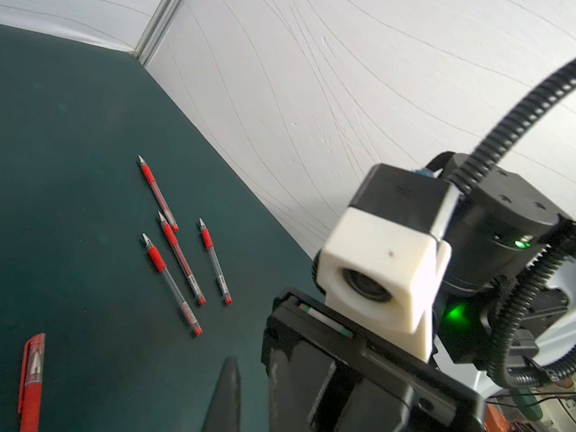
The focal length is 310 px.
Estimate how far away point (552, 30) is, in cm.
49.2
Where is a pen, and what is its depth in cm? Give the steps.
Position in the image: (165, 225)
Edge pixels: (159, 213), (203, 304)
Apparent size = √((203 - 159)² + (304 - 213)²) = 101 px
True size ≈ 13.3 cm
Distance from the camera = focal length · true size / apparent size = 310 · 13.3 / 101 = 40.8 cm
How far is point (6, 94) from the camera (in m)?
0.399
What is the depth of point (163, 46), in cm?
76.9
